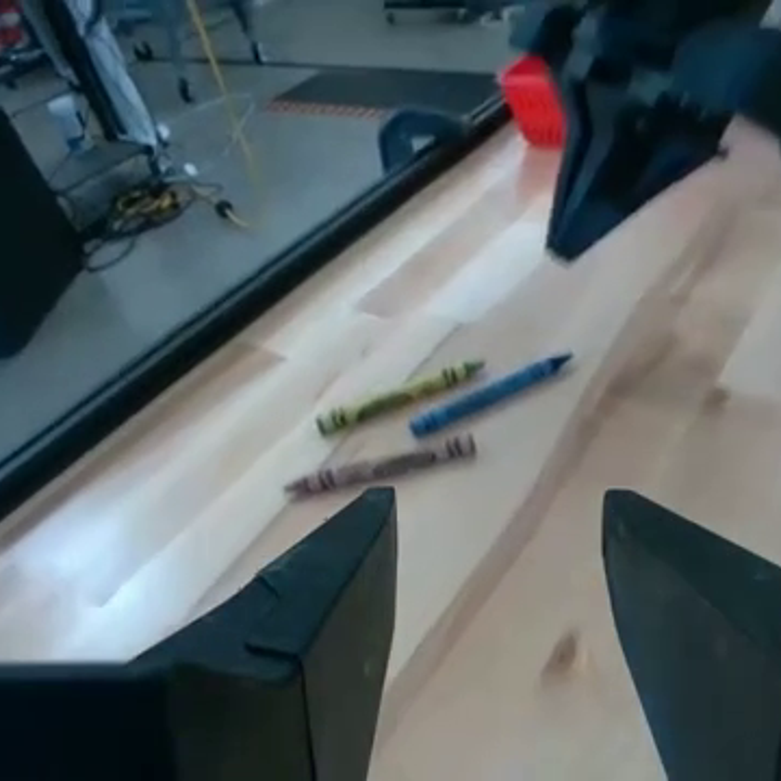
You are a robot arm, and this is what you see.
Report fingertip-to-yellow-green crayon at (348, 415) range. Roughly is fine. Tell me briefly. 26 cm, roughly.
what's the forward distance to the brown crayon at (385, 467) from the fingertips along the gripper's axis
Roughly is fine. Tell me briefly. 20 cm forward.
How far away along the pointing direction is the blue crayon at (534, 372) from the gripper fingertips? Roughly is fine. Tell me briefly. 24 cm ahead.
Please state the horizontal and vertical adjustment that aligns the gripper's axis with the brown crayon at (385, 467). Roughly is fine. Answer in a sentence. It's 4 cm to the left and 9 cm down in the gripper's frame.
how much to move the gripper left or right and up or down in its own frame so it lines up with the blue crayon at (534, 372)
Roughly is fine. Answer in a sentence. The in-plane displacement from the gripper axis to the blue crayon at (534, 372) amounts to 4 cm to the right and 5 cm down.
